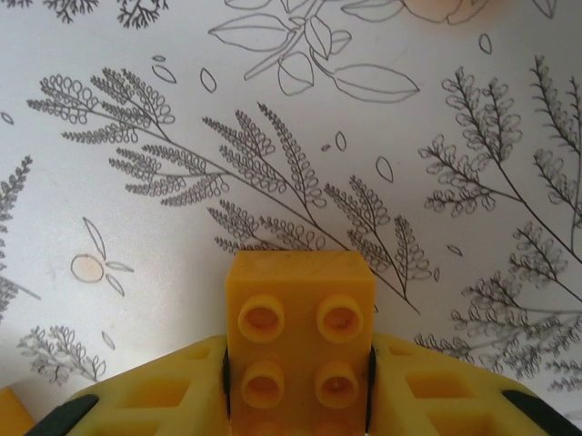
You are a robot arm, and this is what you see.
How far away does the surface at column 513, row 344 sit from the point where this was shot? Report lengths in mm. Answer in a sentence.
The surface at column 513, row 344 sits 101 millimeters from the camera.
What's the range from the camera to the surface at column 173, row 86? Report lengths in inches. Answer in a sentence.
The surface at column 173, row 86 has a depth from the camera of 3.3 inches.
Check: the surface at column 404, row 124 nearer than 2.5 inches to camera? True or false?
false
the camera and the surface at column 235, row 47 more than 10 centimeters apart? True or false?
false
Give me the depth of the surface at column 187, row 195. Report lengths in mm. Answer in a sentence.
Along the camera's viewing axis, the surface at column 187, row 195 is 89 millimeters out.
